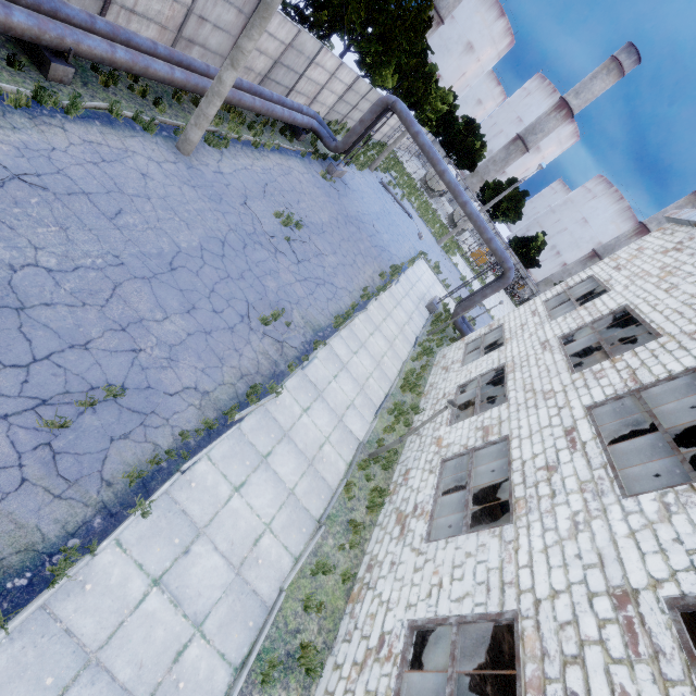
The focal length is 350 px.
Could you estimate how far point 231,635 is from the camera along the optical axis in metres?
5.86

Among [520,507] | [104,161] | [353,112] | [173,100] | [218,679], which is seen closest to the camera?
[218,679]

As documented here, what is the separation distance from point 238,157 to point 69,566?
46.5 ft

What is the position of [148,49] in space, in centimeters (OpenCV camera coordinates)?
(-624, -933, 1088)

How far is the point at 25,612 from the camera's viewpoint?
169 inches

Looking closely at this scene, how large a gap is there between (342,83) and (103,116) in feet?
63.6

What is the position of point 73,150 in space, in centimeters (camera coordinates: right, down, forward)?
(-659, -474, 835)

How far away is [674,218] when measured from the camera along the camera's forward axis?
1324cm

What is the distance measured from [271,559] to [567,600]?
5.12 m

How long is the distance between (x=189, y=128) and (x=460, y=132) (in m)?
56.0

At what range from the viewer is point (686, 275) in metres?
9.98

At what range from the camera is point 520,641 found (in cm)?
493

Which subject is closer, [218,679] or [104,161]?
[218,679]

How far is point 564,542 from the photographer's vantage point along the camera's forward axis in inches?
225

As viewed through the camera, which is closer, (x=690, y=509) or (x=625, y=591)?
(x=625, y=591)

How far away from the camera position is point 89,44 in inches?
347

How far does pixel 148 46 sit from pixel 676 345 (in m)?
16.8

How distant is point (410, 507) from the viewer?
920 cm

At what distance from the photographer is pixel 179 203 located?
10156mm

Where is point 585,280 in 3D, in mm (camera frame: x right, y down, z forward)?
(10098, -2888, 14789)

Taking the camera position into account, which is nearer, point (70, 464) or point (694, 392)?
point (70, 464)

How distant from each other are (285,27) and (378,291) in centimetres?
1296

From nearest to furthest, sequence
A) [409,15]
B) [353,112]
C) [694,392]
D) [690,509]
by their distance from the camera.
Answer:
1. [690,509]
2. [694,392]
3. [409,15]
4. [353,112]
